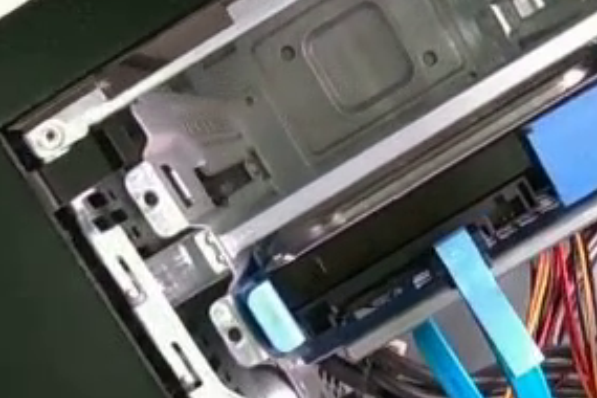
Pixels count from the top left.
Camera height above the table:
348 millimetres
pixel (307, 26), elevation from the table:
0 millimetres
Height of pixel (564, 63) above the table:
150 millimetres
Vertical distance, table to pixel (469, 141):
150 millimetres
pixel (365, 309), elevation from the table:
151 millimetres
